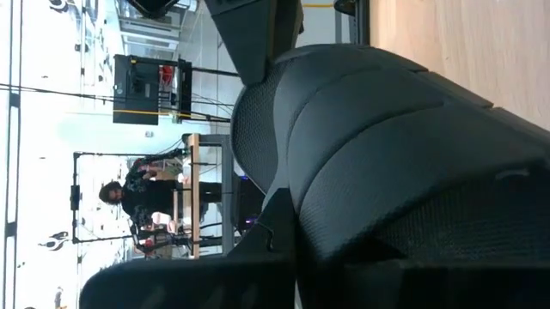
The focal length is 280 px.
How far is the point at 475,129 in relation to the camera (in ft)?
0.222

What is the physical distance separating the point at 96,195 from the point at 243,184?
5.552 feet

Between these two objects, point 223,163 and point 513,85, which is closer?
point 513,85

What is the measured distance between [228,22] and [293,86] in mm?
46

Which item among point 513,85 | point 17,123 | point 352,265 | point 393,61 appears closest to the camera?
point 352,265

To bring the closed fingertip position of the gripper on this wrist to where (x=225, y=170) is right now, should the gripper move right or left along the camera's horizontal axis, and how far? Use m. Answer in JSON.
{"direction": "left", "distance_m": 0.507}

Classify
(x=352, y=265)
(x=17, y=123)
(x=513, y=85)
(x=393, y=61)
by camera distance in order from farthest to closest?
(x=17, y=123), (x=513, y=85), (x=393, y=61), (x=352, y=265)

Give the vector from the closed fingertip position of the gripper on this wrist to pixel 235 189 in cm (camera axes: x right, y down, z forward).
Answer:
(-39.5, 27.4, 243.3)

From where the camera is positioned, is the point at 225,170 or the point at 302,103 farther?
the point at 225,170

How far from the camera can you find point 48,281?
9.371 feet

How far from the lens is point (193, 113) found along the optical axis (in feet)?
9.209

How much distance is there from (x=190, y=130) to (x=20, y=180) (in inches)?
66.96

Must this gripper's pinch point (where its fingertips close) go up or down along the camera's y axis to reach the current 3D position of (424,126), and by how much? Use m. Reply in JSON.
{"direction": "up", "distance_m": 0.027}

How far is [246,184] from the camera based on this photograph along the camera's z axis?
2526 millimetres

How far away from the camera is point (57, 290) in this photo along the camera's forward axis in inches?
113.81

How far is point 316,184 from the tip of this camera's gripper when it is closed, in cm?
3.2

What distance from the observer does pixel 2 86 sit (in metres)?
2.582

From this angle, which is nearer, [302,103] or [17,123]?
[302,103]

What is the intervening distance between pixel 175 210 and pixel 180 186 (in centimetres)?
24.0

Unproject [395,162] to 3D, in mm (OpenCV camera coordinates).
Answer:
(28, 1, 66)

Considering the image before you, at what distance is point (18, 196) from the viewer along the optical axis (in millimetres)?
2701

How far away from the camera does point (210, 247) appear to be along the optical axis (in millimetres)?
2870

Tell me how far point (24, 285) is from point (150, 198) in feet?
5.118

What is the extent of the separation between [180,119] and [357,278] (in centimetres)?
272.7

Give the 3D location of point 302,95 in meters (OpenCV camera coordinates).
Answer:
(0.010, -0.024, 0.109)

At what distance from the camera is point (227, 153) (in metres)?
2.730

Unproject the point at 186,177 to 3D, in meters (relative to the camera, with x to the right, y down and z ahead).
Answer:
(-0.878, 0.196, 2.703)
